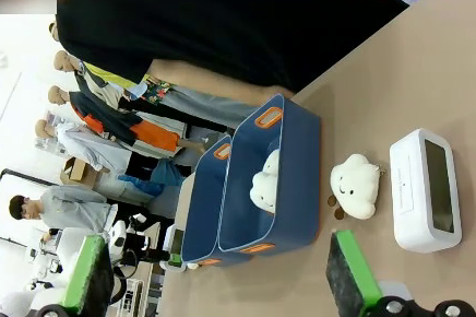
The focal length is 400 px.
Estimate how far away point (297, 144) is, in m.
0.680
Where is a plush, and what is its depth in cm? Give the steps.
Position in the image: (354, 179)
Opposite edges: (349, 215), (358, 154)
Span in the image = √((358 − 349)² + (215 − 154)²) = 62 px
Real span ≈ 9.1 cm
Distance = focal length × real span ÷ span in the image = 400 × 9.1 ÷ 62 = 58.7 cm
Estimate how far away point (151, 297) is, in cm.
211.6
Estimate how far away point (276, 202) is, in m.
0.605
